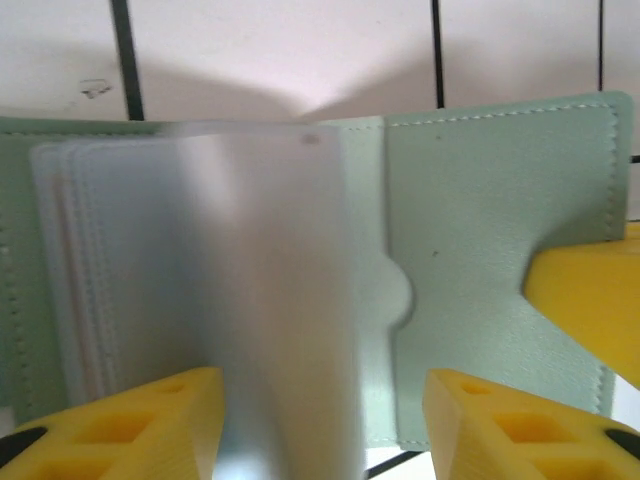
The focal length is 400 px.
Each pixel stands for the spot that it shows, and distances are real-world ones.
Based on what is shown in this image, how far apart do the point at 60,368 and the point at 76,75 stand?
67mm

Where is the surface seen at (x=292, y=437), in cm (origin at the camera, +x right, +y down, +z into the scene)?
(-0.6, 4.8, 9.6)

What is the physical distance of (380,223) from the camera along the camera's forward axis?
113mm

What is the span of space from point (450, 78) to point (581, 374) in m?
0.103

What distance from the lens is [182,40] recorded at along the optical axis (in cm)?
9.9

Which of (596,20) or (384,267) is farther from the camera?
(596,20)

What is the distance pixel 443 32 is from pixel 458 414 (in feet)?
0.408

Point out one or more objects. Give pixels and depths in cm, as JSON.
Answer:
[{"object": "frosted plastic sleeve", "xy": [271, 301], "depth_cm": 9.1}]

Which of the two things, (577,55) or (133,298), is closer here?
(133,298)

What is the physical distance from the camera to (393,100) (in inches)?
5.11

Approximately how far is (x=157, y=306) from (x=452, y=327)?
0.080 m

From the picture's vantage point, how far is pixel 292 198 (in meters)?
0.091

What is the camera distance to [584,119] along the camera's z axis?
0.096 metres

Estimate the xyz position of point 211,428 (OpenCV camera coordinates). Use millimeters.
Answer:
(-23, 41, 86)

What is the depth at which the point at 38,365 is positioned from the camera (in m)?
0.087

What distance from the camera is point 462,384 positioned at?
81 mm

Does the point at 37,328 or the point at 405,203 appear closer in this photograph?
the point at 37,328

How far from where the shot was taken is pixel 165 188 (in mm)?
92
